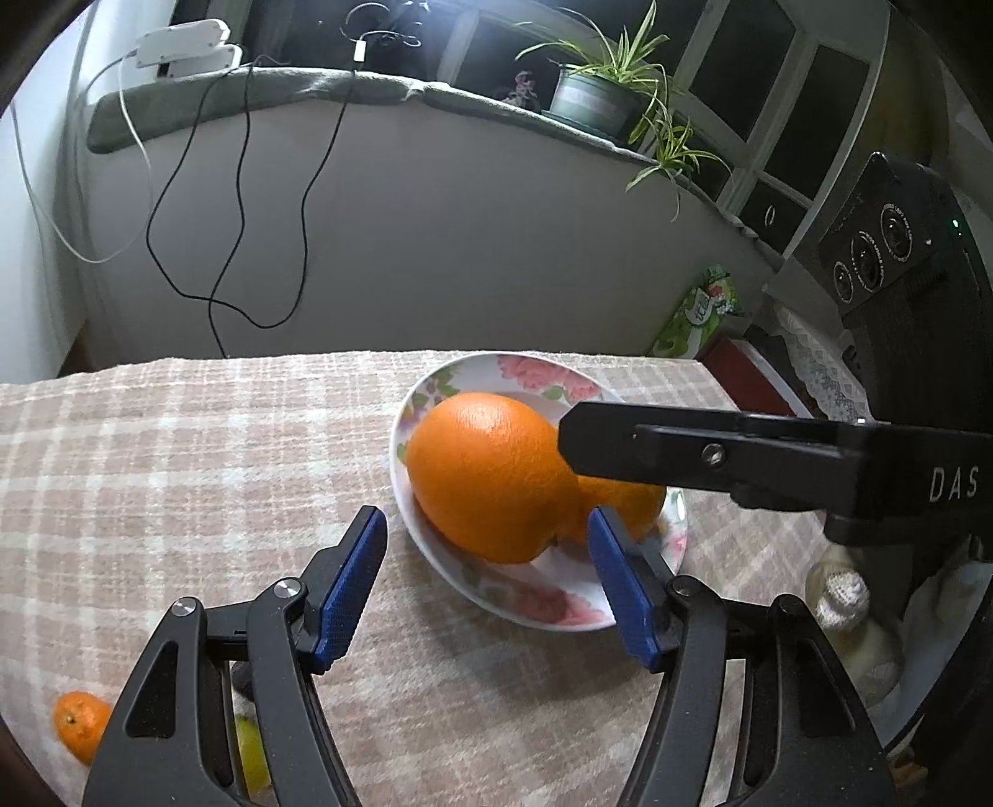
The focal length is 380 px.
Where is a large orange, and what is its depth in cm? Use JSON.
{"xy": [491, 477], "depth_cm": 13.4}
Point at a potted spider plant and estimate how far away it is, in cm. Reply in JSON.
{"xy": [619, 99], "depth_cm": 43.2}
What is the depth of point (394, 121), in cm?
34.6
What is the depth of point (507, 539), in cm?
13.7
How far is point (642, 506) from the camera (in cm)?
16.9
